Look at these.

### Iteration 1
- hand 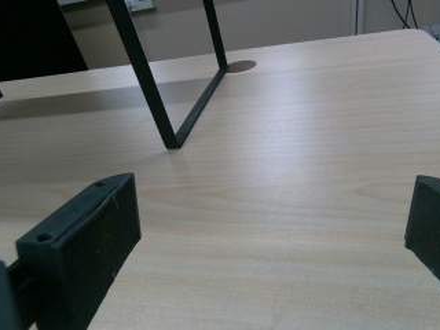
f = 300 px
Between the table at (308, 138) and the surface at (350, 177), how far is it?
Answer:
0.049 m

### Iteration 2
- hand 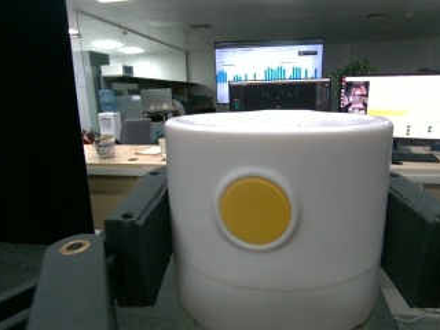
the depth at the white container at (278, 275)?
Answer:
0.058 m
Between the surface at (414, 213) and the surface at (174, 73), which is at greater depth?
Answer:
the surface at (174, 73)
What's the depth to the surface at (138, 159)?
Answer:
1.750 m
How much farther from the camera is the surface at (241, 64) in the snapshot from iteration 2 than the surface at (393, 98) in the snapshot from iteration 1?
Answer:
3.759 m
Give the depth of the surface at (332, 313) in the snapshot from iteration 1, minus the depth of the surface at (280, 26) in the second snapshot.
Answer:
-4.836 m
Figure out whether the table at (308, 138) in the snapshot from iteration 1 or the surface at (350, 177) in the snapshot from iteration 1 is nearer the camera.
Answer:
the surface at (350, 177) in the snapshot from iteration 1
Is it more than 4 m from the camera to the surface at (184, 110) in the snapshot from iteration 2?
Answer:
yes
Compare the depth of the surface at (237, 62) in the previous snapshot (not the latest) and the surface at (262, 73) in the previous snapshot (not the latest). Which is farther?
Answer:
the surface at (237, 62) in the previous snapshot (not the latest)
